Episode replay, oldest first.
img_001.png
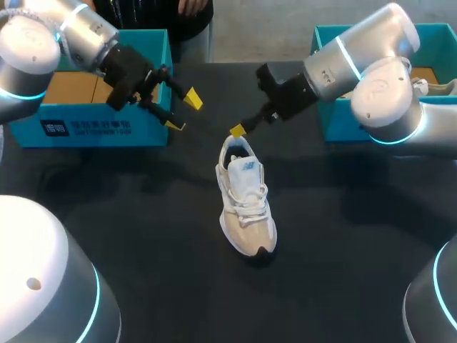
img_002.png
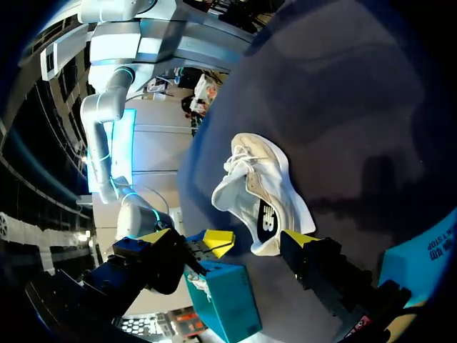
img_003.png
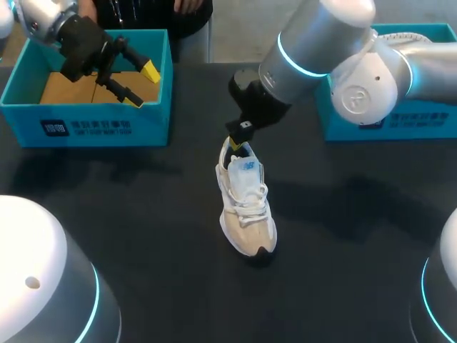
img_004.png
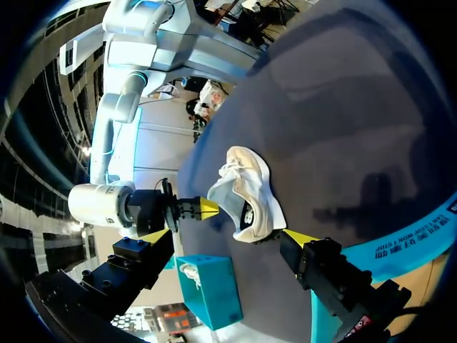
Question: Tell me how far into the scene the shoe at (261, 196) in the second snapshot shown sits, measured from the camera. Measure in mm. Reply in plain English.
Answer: Roughly 236 mm from the viewpoint.

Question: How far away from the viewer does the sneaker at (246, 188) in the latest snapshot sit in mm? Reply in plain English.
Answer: Looks like 339 mm.

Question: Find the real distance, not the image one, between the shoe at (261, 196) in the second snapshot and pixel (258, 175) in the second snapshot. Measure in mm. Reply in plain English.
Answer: Roughly 40 mm in a straight line.

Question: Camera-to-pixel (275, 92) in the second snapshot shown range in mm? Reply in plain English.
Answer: It's about 312 mm away.

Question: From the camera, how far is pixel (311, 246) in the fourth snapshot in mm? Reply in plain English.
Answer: Approximately 65 mm.

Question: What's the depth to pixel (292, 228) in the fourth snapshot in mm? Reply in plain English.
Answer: About 316 mm.

